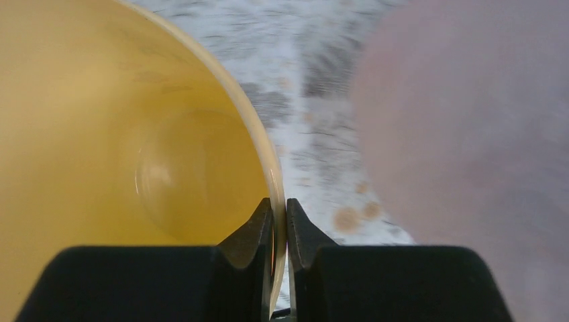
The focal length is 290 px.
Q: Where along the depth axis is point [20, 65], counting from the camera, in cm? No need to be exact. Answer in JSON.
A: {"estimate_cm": 15}
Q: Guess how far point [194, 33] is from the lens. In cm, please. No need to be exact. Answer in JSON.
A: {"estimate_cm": 39}
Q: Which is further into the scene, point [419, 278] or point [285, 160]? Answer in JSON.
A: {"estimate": "point [285, 160]"}
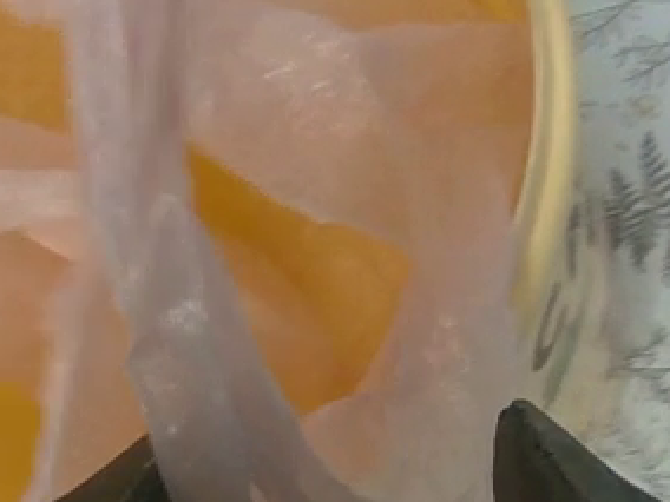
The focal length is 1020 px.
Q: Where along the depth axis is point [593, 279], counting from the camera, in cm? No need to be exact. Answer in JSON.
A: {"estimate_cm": 43}
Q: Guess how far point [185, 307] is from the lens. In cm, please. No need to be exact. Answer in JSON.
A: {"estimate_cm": 11}
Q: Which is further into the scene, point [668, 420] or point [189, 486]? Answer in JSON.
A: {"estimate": "point [668, 420]"}
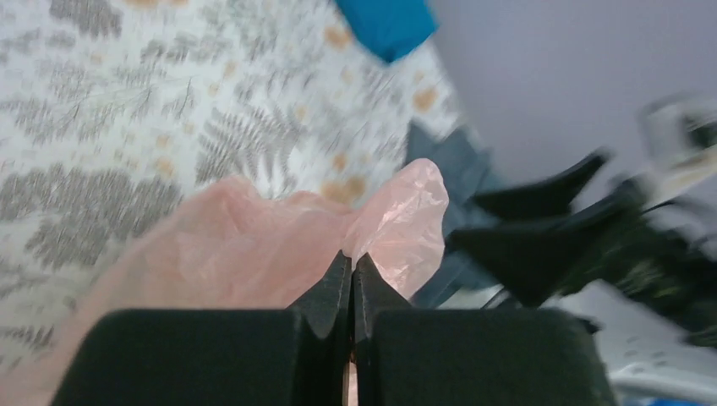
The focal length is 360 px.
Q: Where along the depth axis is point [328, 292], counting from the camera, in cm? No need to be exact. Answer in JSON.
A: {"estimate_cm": 10}
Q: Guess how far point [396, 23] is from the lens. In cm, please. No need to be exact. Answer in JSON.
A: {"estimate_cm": 63}
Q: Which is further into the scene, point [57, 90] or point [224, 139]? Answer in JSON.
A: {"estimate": "point [224, 139]"}
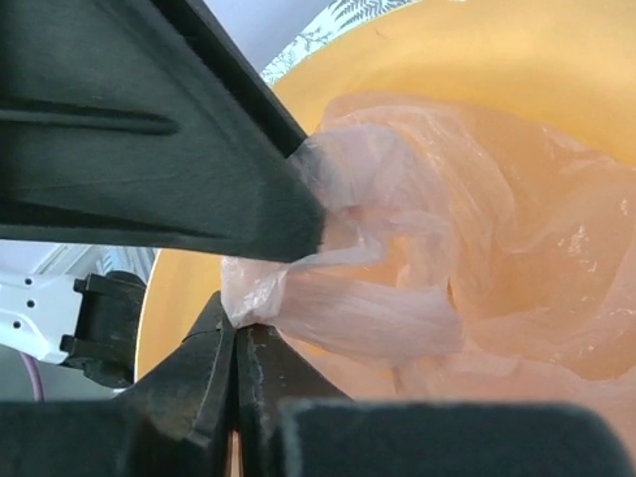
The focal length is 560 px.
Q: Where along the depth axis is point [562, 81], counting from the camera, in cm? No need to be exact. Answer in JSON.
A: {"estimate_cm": 23}
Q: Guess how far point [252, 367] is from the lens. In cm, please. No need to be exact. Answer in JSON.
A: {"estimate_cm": 9}
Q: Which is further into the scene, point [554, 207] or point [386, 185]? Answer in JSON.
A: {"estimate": "point [554, 207]"}
